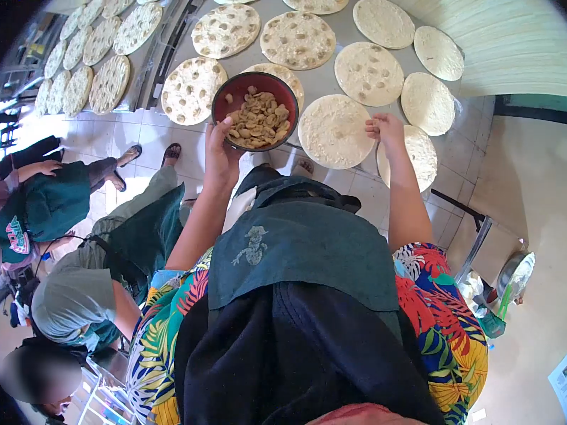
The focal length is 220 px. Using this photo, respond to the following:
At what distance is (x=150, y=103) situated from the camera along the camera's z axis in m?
0.520

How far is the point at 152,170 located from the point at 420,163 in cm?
153.4

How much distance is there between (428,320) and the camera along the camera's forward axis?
0.144m

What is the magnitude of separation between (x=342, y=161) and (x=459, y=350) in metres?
0.501

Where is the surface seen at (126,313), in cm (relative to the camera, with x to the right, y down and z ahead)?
(-34.5, 20.8, 34.2)

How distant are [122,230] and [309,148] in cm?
62.2

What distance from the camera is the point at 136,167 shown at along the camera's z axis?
50.60 inches

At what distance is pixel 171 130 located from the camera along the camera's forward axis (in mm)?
1218

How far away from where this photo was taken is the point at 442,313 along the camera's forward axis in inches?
6.06

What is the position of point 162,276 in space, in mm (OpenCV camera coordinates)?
(-205, 103, 312)

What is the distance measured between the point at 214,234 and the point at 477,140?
182.2 centimetres

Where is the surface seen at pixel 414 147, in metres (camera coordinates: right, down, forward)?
(0.366, -0.190, 0.516)

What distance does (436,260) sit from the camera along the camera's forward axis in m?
0.255

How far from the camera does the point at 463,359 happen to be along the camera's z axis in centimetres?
10.7

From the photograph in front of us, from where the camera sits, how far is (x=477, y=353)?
4.09 inches

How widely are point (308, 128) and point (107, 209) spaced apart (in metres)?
1.775

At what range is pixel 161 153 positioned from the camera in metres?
1.253

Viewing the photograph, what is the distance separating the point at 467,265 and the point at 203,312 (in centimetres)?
102.2
